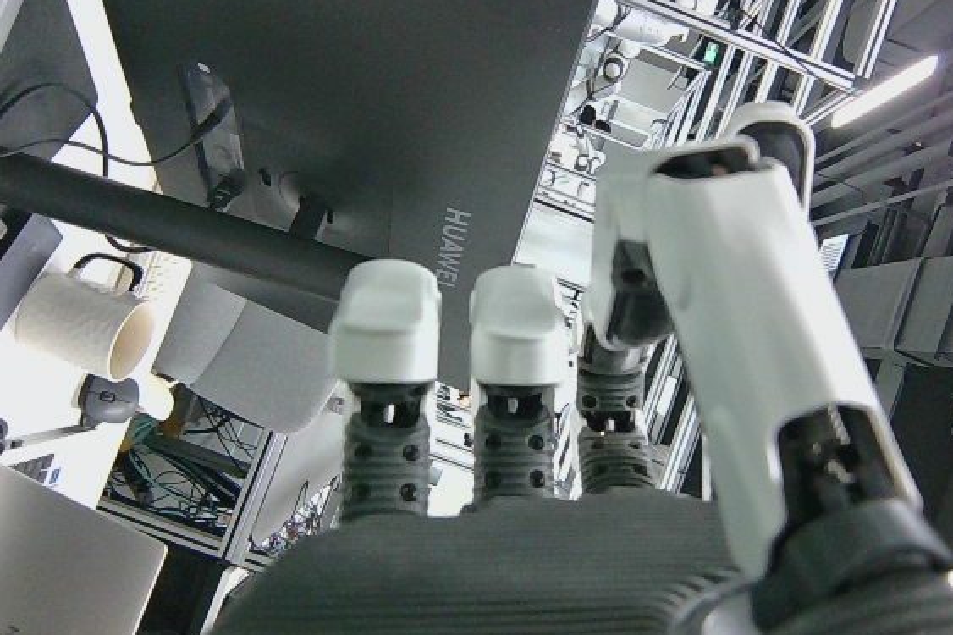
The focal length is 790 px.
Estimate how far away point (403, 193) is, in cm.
57.6
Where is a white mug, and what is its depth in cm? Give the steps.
Pixel: (95, 327)
Endpoints: (34, 284), (152, 335)
Apparent span = √((152 - 34)² + (335 - 284)²) = 129 px
Actual span ≈ 12.0 cm
Depth = focal length · actual span / apparent span = 790 · 12.0 / 129 = 73.5 cm
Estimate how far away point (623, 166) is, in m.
0.125
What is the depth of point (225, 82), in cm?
54.2
